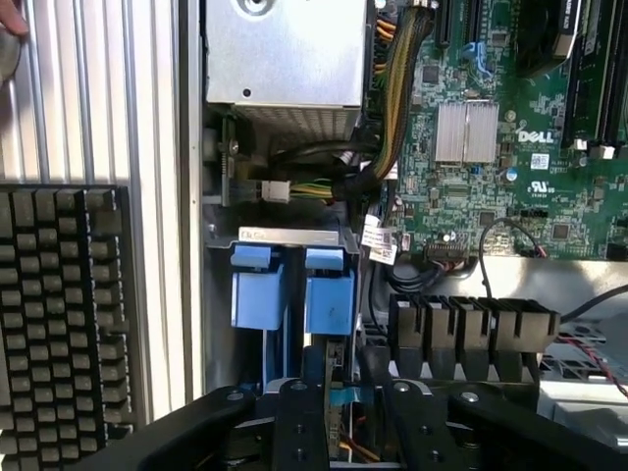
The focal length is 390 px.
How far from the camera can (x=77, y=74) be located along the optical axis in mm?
323

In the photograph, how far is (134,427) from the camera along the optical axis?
0.35 m

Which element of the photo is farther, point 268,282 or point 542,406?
point 542,406

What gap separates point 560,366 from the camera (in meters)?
0.26

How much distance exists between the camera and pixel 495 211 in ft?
0.99

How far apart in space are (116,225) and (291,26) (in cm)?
23.9

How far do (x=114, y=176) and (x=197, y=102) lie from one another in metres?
0.22

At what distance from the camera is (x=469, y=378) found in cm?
23.7

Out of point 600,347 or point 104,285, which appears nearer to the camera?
point 600,347

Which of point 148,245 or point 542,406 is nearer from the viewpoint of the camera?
point 542,406

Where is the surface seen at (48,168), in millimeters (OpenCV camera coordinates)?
(-232, -63, 335)

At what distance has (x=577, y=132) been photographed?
0.28m

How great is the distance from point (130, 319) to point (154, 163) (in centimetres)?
13.8

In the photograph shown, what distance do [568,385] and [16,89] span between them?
47.6cm

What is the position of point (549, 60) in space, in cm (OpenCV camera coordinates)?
(14.1, -10.7, 22.7)

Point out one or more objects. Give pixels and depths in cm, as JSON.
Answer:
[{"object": "keyboard", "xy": [58, 304], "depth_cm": 31.6}, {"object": "disk", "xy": [329, 289], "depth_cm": 17.5}]

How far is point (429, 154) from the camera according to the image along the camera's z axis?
0.30 meters

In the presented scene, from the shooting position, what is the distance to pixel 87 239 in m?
0.31
